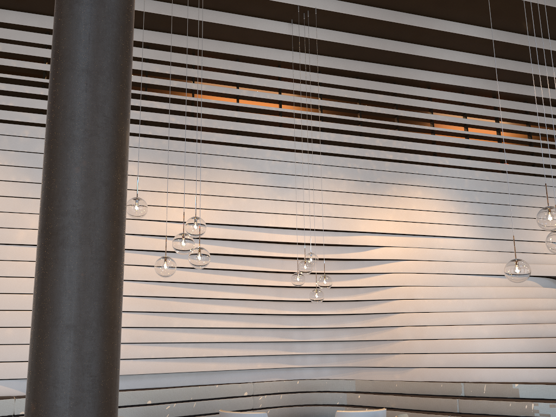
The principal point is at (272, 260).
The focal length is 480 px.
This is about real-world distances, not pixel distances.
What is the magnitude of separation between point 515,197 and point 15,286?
6887 millimetres

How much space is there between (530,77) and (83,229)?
7.67 m

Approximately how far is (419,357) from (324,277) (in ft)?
6.39

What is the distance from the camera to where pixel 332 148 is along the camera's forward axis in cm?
654

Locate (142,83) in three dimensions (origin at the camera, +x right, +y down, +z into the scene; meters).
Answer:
(-1.65, -2.24, 6.09)

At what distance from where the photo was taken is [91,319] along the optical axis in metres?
2.01

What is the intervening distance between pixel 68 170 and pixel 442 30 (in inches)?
241

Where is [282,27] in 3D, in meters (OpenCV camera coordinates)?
(0.13, -3.05, 6.27)

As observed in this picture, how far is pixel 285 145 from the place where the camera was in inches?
250

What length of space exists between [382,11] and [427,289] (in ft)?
12.3

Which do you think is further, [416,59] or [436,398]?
[416,59]

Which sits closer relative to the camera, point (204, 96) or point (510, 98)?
point (510, 98)

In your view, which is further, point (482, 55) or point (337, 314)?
point (482, 55)

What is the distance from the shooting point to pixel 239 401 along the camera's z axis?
626 centimetres

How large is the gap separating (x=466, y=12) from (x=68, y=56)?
6.05 m

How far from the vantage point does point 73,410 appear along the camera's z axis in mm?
1921

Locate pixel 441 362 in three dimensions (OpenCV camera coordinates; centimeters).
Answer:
(218, 133, 619)

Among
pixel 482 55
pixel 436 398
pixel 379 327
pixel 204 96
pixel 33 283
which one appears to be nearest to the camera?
pixel 33 283

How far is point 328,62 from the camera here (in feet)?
22.1

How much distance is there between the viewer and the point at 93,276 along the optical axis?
204 cm

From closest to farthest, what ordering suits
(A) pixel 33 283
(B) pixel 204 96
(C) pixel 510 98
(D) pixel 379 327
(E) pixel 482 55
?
(A) pixel 33 283
(D) pixel 379 327
(E) pixel 482 55
(C) pixel 510 98
(B) pixel 204 96

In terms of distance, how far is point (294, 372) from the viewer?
6815mm

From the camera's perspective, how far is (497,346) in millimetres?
6074
